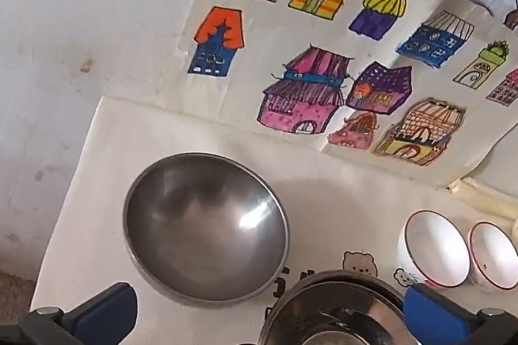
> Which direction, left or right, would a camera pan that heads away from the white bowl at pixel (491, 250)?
Left
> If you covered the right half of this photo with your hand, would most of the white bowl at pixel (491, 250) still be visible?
No
